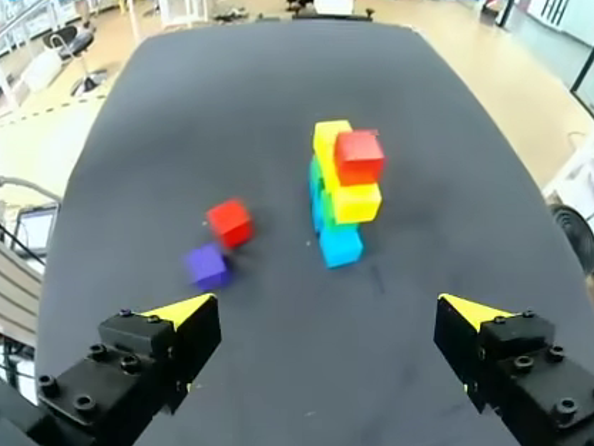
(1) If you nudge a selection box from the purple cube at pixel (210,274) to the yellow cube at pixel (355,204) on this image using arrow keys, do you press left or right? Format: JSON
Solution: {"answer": "right"}
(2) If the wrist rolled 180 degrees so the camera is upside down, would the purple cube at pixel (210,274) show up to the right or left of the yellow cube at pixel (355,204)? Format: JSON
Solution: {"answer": "right"}
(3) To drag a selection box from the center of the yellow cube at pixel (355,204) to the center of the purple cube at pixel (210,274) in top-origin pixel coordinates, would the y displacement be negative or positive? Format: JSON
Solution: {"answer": "positive"}
